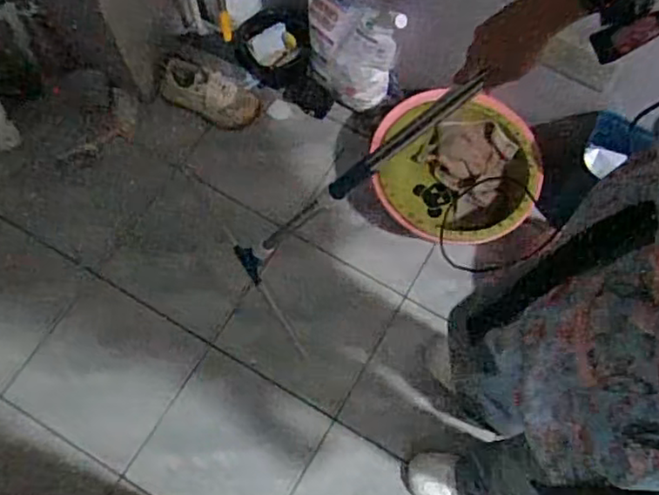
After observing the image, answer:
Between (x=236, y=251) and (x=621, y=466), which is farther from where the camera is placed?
(x=236, y=251)

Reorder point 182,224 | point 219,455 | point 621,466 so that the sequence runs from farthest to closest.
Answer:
1. point 182,224
2. point 219,455
3. point 621,466

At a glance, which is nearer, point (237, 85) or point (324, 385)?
point (324, 385)

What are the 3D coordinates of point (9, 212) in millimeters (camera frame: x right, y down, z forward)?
(-698, -77, 1465)

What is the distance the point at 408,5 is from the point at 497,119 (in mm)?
297

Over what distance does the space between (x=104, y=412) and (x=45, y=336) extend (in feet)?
0.69

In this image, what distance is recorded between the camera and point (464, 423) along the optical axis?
49.63 inches

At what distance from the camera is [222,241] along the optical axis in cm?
141.5

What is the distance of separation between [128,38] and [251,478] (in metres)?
0.95

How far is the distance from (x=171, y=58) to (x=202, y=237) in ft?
1.34

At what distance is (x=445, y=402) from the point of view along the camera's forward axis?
1.28 m

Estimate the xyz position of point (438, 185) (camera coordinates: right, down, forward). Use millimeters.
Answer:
(242, -138, 1445)

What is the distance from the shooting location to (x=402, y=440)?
4.189 ft

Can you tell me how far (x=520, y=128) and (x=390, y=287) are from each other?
427mm

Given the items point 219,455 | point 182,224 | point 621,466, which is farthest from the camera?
point 182,224

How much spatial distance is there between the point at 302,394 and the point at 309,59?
29.24 inches

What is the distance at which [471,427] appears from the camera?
4.101 ft

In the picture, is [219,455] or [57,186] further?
[57,186]

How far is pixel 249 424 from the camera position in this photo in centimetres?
130.8

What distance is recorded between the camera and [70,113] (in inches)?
59.56

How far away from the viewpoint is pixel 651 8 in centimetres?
52.3

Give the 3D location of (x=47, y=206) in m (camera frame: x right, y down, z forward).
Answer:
(-0.596, -0.088, 1.418)

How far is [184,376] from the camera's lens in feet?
4.39
